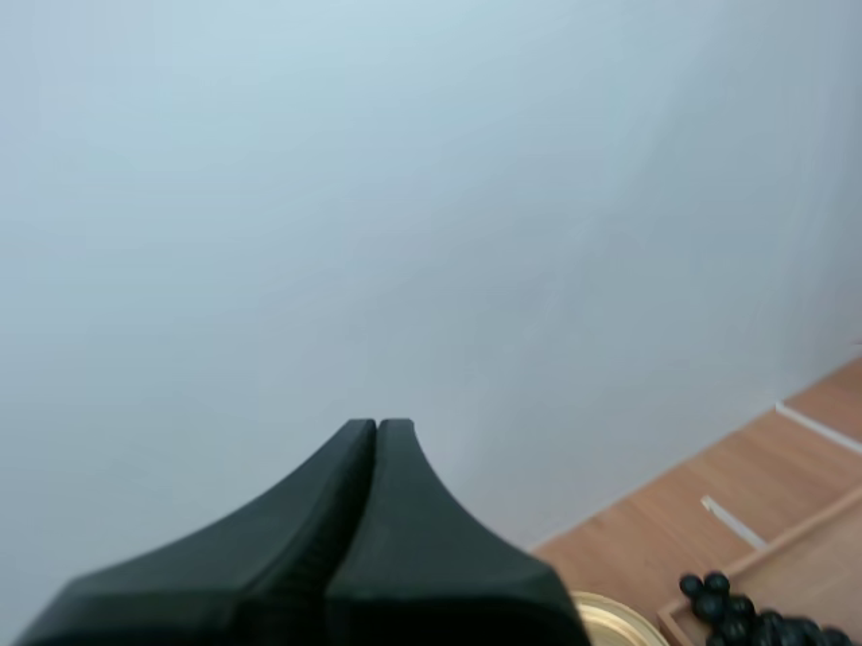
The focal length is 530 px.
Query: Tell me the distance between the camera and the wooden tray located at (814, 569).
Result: around 46.4 cm
